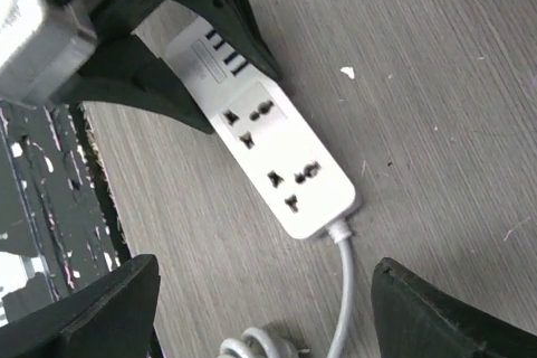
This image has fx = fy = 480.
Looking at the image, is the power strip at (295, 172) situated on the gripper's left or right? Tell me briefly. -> Right, as far as I can tell.
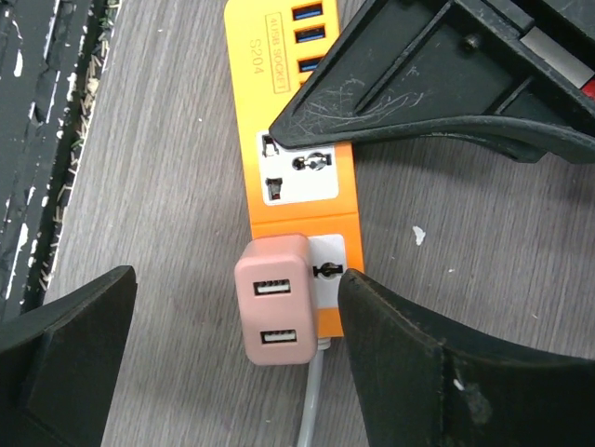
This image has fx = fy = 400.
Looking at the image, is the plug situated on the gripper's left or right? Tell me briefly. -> Right, as far as I can tell.
